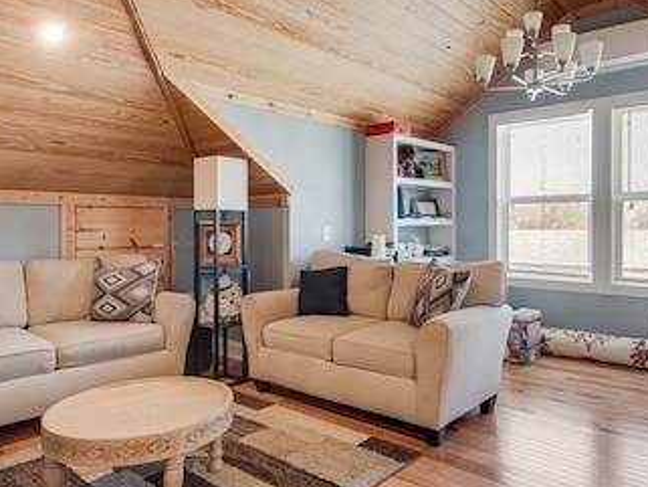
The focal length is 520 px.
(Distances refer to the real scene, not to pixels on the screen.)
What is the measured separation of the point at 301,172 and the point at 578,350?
2.62 m

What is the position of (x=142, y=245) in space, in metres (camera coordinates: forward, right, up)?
(4.65, -1.52, -0.01)

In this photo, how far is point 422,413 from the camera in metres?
2.65

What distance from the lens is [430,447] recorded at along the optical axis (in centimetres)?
264

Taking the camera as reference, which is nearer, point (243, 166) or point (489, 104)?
point (243, 166)

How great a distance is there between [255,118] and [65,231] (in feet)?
5.51

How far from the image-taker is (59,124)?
351 cm

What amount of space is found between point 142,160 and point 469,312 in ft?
9.06

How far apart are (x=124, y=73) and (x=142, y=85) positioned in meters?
0.16

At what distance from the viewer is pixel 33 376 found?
299 cm

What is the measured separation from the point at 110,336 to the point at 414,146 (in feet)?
9.86

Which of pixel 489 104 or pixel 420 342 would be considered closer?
pixel 420 342

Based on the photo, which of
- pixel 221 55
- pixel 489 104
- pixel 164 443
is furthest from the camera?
pixel 489 104

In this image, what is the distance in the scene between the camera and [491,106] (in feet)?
15.6

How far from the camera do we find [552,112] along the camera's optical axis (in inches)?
171

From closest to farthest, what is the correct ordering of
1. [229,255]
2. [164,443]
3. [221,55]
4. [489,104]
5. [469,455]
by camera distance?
[164,443] < [469,455] < [221,55] < [229,255] < [489,104]

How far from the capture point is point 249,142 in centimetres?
392

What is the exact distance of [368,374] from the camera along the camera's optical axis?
2.89m

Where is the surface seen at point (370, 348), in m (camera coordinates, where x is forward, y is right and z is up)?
(2.88, 0.27, -0.57)

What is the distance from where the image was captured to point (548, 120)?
4.44m

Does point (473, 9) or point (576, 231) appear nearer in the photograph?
point (473, 9)

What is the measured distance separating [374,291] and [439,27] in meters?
1.97

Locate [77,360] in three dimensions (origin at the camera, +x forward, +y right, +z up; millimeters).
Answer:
(3156, -1379, -658)
